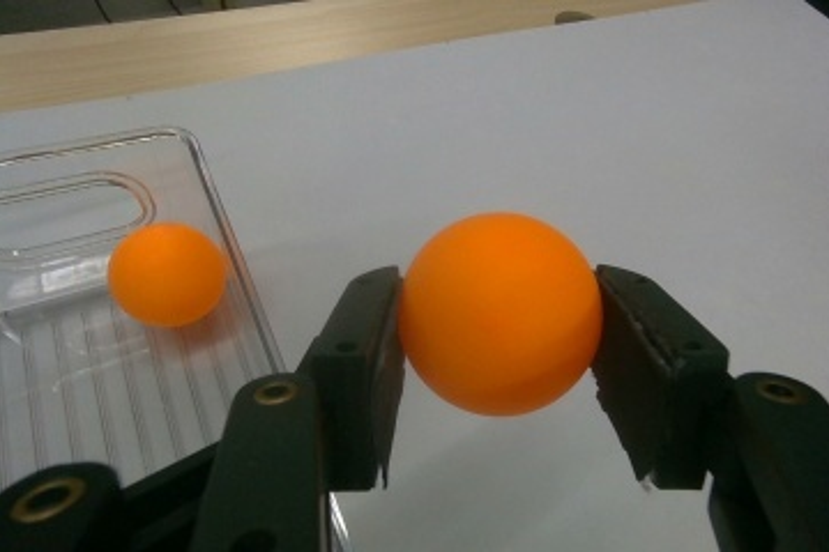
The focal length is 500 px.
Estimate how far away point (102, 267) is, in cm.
21.2
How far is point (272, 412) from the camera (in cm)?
6.5
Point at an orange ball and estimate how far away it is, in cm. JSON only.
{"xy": [500, 297], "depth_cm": 7.3}
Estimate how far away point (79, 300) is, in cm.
20.3
